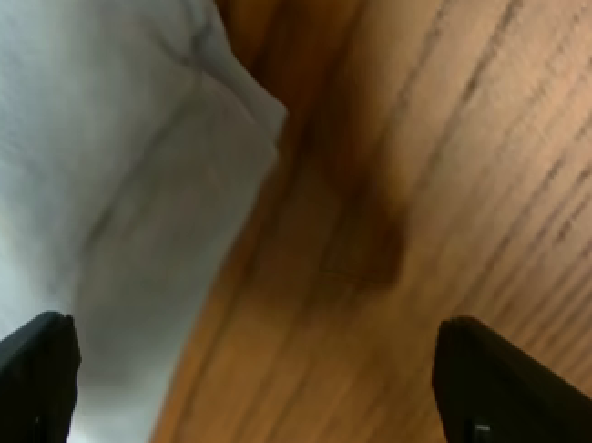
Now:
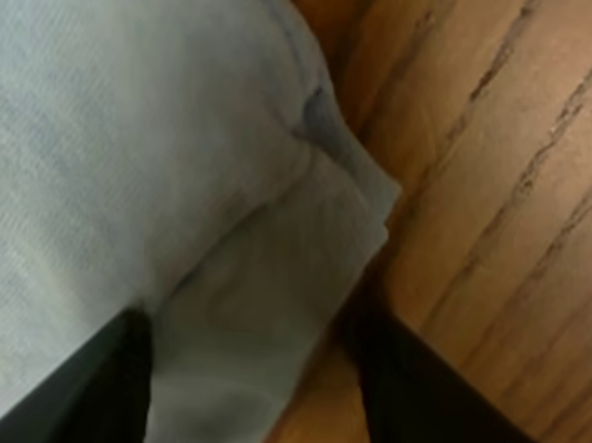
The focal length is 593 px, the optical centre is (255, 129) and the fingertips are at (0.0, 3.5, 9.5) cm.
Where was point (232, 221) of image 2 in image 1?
[140, 147]
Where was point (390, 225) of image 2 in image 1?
[283, 144]
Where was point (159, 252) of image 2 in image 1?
[82, 188]
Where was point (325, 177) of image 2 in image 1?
[210, 97]
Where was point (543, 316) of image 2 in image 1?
[429, 225]
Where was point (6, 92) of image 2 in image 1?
out of view
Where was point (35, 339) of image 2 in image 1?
out of view
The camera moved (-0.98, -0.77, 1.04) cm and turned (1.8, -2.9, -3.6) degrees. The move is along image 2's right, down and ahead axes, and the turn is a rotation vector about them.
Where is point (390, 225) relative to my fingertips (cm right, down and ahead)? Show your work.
In image 1: (283, 144)
Lens distortion: small
Without the rotation = (283, 144) rotated by (-1.8, 2.9, 3.6) degrees = (312, 165)
Shift in x = 312 - 390 = -78 px
Pixels from centre = 312 - 255 = 57 px
Depth = (focal length × move right - pixels from centre × move ahead) / shift = (593 × (-0.98) - 57 × 1.04) / (-78) = (-581.14 - 59.28) / (-78) = -640.42 / (-78) = 8.2 cm
Right of the camera = (x - centre x) × depth / focal length = (390 - 255) × 8.2 / 593 = 1.9 cm
Down from the camera = (y - centre y) × depth / focal length = (225 - 129) × 8.2 / 593 = 1.3 cm
From the fingertips = (right, down, depth) - fingertips = (1.9, 1.3, 8.2) - (0.0, 3.5, 9.5) = (1.9, -2.2, -1.3) cm
Between the fingers? no
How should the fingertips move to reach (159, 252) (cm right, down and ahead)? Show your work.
In image 1: (82, 188)
Lens distortion: small
Without the rotation = (82, 188) rotated by (-1.8, 2.9, 3.6) degrees = (110, 196)
Shift in y = 196 - 252 = -56 px
Pixels from centre = 196 - 129 = 67 px
Depth = (focal length × move down - pixels from centre × move ahead) / shift = (593 × (-0.77) - 67 × 1.04) / (-56) = (-456.61 - 69.68) / (-56) = -526.29 / (-56) = 9.4 cm
Right of the camera = (x - centre x) × depth / focal length = (159 - 255) × 9.4 / 593 = -1.5 cm
Down from the camera = (y - centre y) × depth / focal length = (252 - 129) × 9.4 / 593 = 1.9 cm
From the fingertips = (right, down, depth) - fingertips = (-1.5, 1.9, 9.4) - (0.0, 3.5, 9.5) = (-1.5, -1.6, -0.1) cm
Between the fingers? maybe
